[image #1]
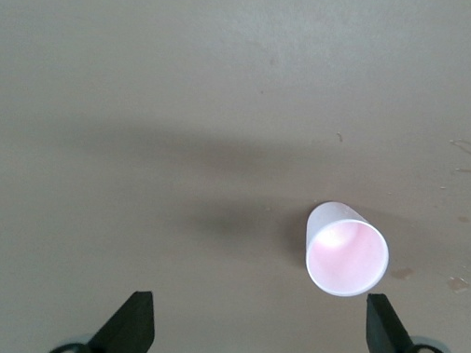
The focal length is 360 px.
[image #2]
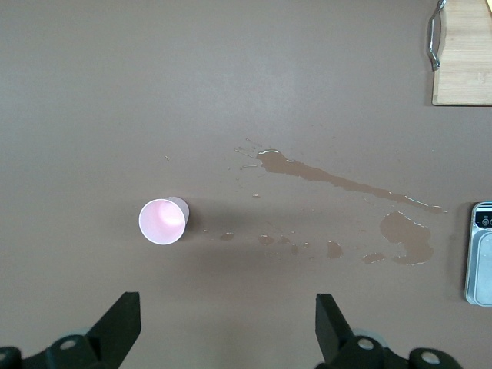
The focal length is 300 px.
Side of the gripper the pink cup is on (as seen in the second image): left
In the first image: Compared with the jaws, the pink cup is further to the right in the image.
